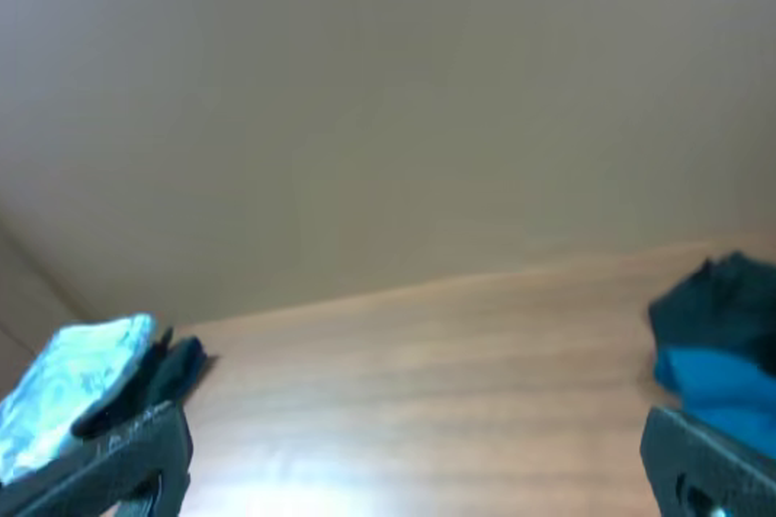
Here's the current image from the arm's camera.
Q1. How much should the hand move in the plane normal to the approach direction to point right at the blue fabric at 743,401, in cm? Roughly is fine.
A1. Right: 26 cm, down: 20 cm.

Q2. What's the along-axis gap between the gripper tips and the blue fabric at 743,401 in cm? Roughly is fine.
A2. 23 cm.

